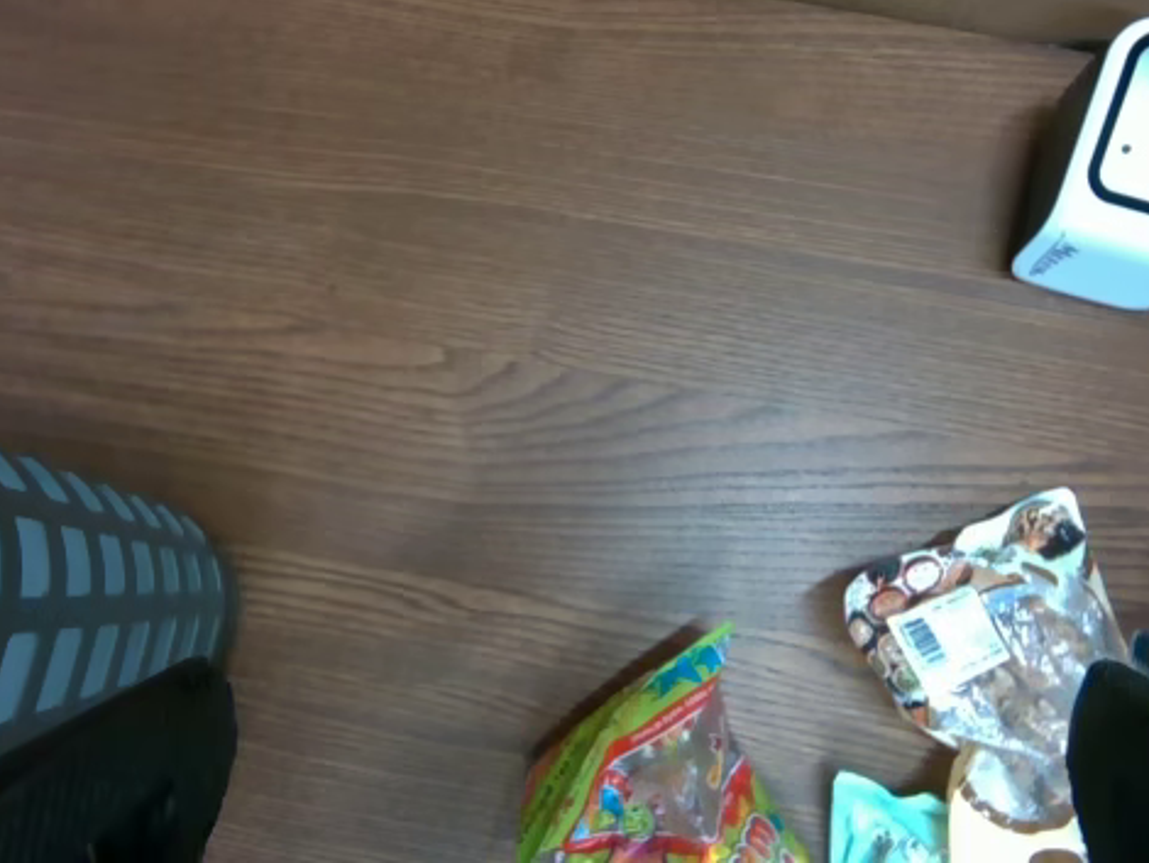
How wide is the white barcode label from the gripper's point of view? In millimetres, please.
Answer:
About 46 mm.
